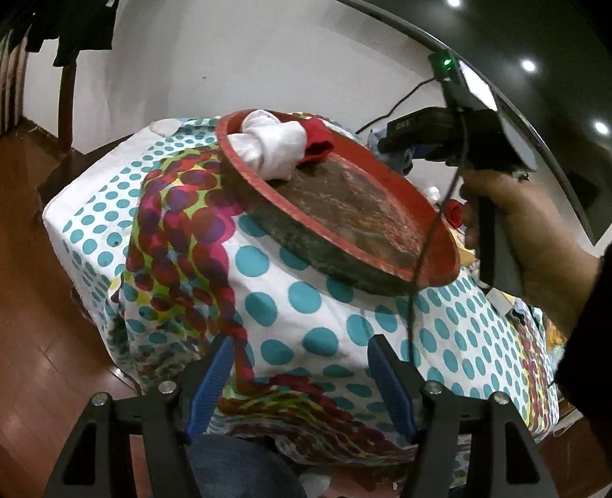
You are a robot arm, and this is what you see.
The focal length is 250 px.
Assess if the tray at (272, 191) is at a larger distance from the camera than the red sock at (318, 140).
[A] No [B] Yes
[A]
What's the depth to the white sock at (272, 147)?
[A] 14.2 cm [B] 48.4 cm [C] 32.1 cm [D] 21.3 cm
[D]
Calculate the distance from the surface at (340, 358) to the surface at (131, 392).
[A] 179.2 cm [B] 68.4 cm [C] 110.7 cm
[B]
I'd like to know the distance between the red sock at (318, 140) and the dotted tablecloth at (304, 301).
[A] 9.9 cm [B] 42.1 cm [C] 20.5 cm [D] 86.6 cm
[C]
